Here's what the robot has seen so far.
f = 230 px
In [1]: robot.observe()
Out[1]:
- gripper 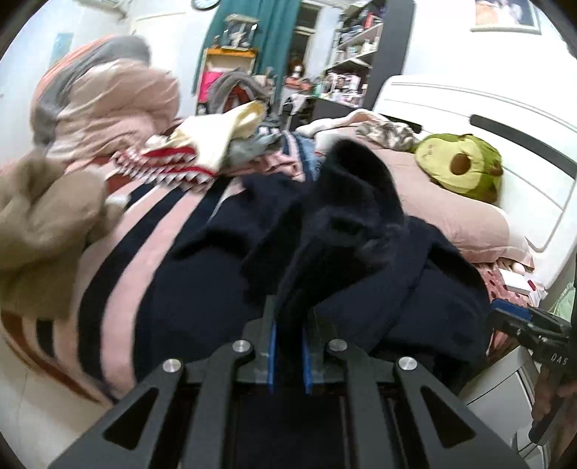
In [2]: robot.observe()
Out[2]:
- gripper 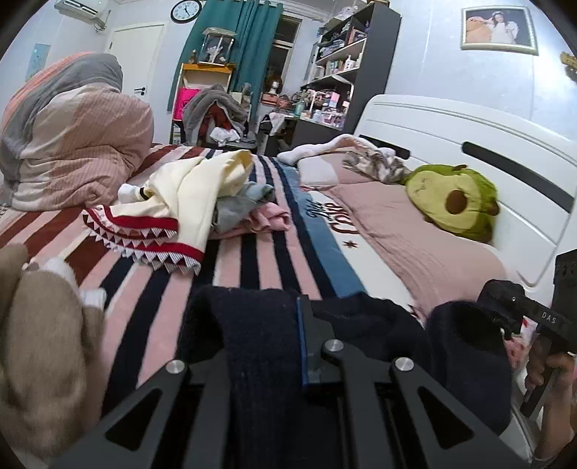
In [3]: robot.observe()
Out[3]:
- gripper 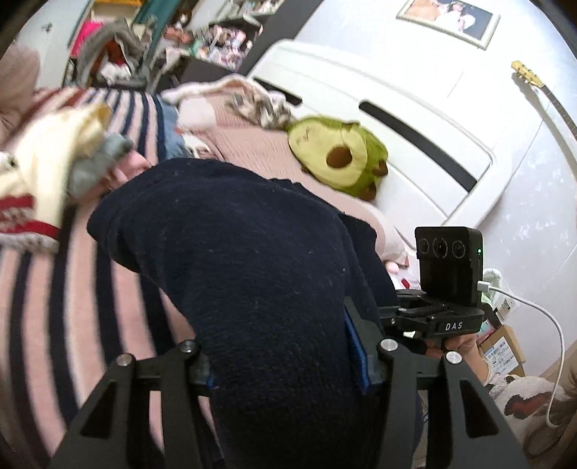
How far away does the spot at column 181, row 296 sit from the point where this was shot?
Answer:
It's 4 in away.
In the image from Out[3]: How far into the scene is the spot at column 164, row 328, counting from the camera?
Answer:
Maybe 9 in.
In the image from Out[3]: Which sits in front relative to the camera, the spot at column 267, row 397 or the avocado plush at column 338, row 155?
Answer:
The spot at column 267, row 397 is closest.
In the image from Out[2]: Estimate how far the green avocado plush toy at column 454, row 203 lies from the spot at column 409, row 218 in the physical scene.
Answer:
About 7 in.
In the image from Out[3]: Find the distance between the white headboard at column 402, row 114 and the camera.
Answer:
That's 26 in.
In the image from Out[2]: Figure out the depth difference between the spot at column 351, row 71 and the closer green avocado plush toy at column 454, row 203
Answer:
About 31 in further away.
